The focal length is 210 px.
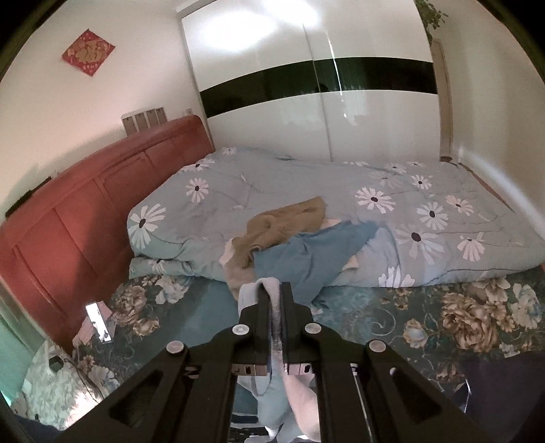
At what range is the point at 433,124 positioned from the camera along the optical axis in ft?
3.834

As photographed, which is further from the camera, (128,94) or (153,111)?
(153,111)

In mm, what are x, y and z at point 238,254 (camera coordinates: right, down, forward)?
(-114, 69, 717)

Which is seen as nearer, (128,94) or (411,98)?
(128,94)

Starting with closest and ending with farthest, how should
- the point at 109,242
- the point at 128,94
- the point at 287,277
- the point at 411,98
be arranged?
the point at 287,277 → the point at 109,242 → the point at 128,94 → the point at 411,98

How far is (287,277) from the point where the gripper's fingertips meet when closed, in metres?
0.477

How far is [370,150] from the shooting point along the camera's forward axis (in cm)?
151.7

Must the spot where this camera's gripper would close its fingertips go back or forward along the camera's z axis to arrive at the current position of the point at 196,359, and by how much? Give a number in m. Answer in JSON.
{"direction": "back", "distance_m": 0.063}

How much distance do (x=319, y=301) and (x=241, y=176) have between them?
93.8 centimetres

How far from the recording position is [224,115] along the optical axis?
65.56 inches

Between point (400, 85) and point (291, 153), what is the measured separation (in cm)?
115.7

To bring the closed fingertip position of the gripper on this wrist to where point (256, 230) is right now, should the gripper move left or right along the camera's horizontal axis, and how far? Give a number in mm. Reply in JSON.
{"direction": "left", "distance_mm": 58}

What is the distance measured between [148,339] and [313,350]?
0.743 m

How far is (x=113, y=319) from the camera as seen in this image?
650 mm

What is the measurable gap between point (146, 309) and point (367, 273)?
0.817 meters

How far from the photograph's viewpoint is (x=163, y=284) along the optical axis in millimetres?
801

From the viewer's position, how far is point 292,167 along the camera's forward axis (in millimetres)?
1430

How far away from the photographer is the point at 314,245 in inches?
27.15

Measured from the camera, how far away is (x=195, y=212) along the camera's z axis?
96.7 centimetres

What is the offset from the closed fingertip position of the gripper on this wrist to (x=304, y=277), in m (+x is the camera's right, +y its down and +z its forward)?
(0.094, 0.089, 0.463)

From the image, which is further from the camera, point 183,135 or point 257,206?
point 183,135

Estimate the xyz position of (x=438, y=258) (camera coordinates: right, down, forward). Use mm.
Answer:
(527, 78, 503)

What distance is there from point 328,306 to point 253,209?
0.666m

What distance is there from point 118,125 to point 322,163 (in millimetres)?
1422

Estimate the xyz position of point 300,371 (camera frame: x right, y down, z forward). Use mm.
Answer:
(11, 54, 70)

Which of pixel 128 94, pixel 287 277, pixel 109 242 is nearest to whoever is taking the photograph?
pixel 287 277

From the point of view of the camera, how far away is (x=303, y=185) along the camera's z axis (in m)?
1.200
